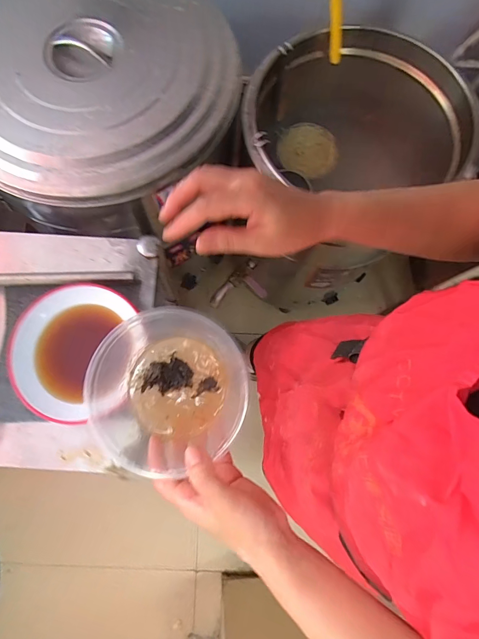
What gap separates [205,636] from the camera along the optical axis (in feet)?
3.843

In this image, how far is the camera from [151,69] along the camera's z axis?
56.5 cm

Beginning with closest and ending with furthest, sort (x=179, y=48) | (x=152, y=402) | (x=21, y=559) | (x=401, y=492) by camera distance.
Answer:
(x=401, y=492)
(x=152, y=402)
(x=179, y=48)
(x=21, y=559)

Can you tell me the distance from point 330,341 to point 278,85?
57.7cm

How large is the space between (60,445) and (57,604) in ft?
3.236

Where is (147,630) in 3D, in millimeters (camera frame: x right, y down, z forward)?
(-314, 1038, 1247)

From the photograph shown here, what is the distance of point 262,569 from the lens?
0.305 m

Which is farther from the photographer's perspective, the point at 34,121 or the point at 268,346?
the point at 268,346

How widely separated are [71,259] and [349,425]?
19.79 inches

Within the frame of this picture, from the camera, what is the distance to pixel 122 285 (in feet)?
1.895

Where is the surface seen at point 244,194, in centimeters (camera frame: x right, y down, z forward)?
(0.4, -10.1, 28.2)

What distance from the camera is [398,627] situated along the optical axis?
318 mm

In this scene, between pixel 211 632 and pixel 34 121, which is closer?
pixel 34 121

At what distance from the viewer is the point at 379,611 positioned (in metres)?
0.324

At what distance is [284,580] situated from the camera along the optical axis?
302 millimetres

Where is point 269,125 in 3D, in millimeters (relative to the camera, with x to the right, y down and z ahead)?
(73, -475, 848)

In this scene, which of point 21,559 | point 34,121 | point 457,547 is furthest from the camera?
point 21,559

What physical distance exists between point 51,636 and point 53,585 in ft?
0.424

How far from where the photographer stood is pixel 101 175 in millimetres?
539

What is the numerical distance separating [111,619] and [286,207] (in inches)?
58.56

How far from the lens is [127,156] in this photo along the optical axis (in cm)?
54.3

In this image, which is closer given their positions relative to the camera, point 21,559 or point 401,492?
point 401,492

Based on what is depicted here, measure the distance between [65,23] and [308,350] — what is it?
2.326 feet
